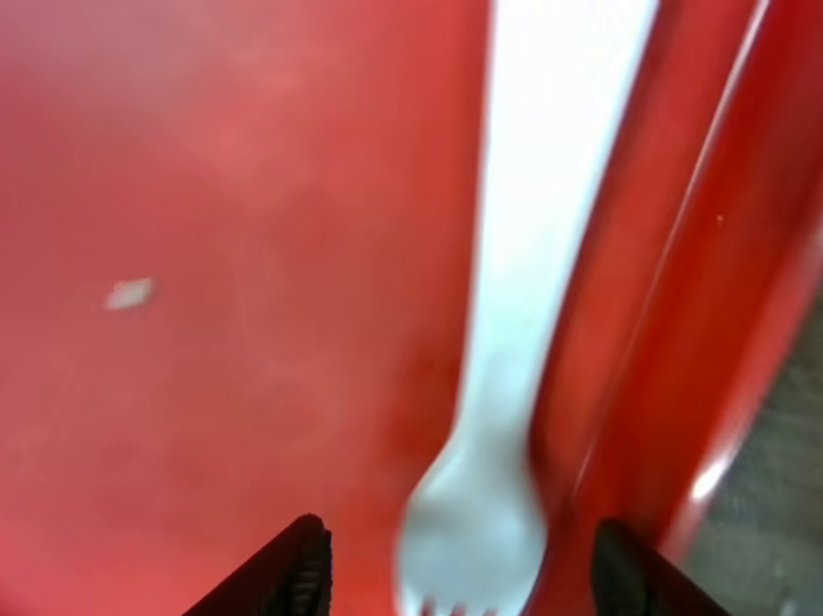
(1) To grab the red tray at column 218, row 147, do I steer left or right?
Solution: Left
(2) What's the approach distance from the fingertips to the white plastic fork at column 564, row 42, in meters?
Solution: About 0.016 m
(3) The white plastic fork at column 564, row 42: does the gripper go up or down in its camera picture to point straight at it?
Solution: Up
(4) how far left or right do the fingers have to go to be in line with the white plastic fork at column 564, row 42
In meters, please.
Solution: 0.014 m right
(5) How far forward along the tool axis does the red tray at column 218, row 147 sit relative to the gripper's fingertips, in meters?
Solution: About 0.026 m
